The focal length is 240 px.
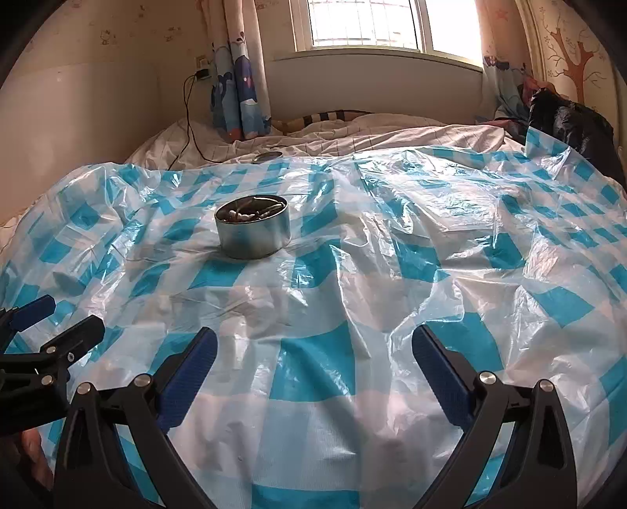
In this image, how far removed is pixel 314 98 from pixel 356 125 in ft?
0.923

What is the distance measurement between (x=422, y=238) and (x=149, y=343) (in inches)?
12.03

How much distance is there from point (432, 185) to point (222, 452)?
460mm

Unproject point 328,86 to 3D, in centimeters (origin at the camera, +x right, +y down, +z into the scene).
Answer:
(6.4, -81.3, 89.8)

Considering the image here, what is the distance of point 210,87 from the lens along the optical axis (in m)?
0.854

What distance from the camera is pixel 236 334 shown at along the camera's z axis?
0.587 ft

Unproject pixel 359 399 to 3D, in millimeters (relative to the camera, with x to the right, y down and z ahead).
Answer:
(25, 78, 119)

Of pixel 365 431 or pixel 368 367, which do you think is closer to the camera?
pixel 365 431

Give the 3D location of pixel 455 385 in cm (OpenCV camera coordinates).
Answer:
(4.9, 4.3, 6.5)

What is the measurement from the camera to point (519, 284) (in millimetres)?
163

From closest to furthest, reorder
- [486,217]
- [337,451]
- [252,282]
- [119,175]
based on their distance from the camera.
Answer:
1. [337,451]
2. [252,282]
3. [486,217]
4. [119,175]

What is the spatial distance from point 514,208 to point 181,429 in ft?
1.596

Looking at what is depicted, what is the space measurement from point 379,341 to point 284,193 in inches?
13.65

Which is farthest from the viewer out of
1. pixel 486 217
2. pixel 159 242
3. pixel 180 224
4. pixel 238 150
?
pixel 238 150

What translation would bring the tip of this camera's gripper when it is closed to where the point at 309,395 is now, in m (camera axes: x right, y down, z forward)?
(-0.004, 0.044, 0.000)

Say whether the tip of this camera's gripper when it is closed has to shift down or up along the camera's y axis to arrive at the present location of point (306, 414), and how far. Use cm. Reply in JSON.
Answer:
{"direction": "down", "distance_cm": 5.1}

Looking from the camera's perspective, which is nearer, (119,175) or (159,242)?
(159,242)

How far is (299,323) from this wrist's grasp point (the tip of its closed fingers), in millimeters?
56

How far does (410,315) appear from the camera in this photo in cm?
17.3

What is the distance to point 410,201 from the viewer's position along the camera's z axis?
0.313 meters

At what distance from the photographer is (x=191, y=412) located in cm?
12.1

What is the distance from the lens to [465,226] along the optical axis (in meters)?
0.257

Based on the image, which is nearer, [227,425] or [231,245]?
[227,425]

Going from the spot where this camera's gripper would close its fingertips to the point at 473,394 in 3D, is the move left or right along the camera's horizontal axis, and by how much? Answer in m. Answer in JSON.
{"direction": "right", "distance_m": 0.050}

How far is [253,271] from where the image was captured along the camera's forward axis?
244 mm

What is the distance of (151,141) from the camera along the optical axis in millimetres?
673

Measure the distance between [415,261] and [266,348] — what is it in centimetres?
16.2
